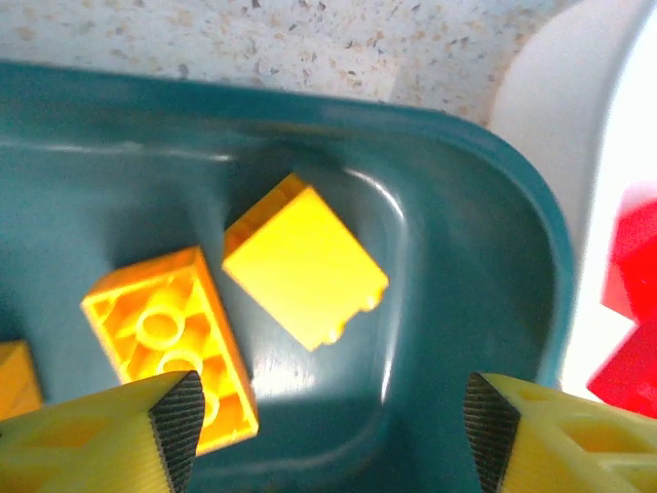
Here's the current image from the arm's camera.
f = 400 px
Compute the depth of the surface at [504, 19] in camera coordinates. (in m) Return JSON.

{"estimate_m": 0.137}

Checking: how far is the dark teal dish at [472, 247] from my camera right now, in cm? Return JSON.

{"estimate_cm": 11.9}

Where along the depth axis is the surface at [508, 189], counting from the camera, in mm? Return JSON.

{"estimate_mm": 86}

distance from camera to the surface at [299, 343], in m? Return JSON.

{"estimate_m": 0.154}

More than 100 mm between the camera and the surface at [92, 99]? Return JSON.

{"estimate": false}

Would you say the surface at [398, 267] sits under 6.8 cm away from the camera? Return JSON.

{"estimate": false}

